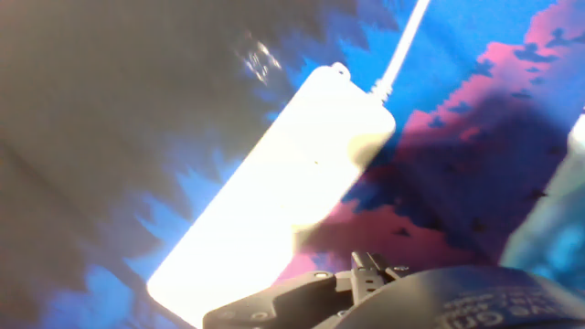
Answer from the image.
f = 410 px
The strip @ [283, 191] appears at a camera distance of 33.2 cm.
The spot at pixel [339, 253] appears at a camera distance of 34.1 cm.
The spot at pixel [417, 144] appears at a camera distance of 32.6 cm.
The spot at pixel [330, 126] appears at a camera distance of 32.4 cm.
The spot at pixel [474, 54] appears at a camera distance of 31.5 cm.
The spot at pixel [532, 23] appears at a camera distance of 31.0 cm.
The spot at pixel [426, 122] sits 32.3 cm from the camera.
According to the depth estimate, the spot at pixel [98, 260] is 34.3 cm from the camera.
